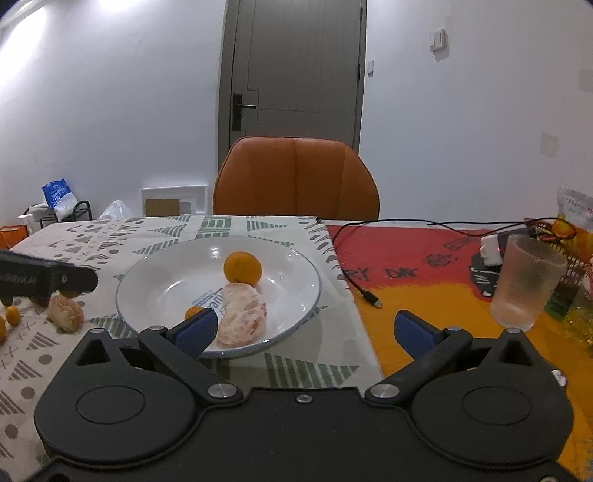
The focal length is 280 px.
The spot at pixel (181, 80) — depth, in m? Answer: 1.37 m.
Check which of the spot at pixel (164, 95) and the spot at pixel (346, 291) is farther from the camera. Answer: The spot at pixel (164, 95).
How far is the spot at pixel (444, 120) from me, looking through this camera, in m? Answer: 0.84 m.
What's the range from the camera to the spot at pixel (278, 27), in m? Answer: 1.33 m.
